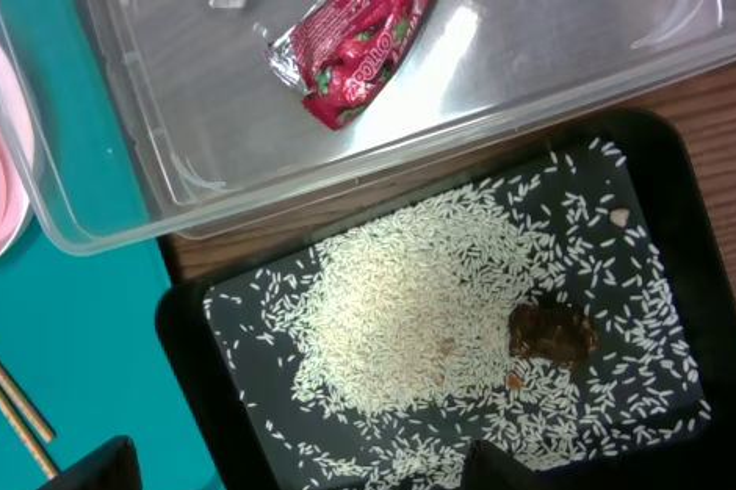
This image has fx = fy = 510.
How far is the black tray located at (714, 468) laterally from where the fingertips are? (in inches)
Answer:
Right: 8.1 in
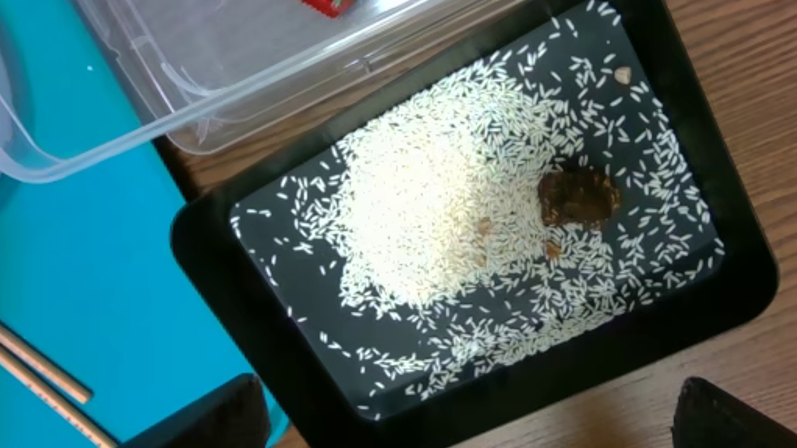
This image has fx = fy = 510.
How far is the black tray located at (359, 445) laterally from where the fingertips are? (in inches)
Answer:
Left: 2.7 in
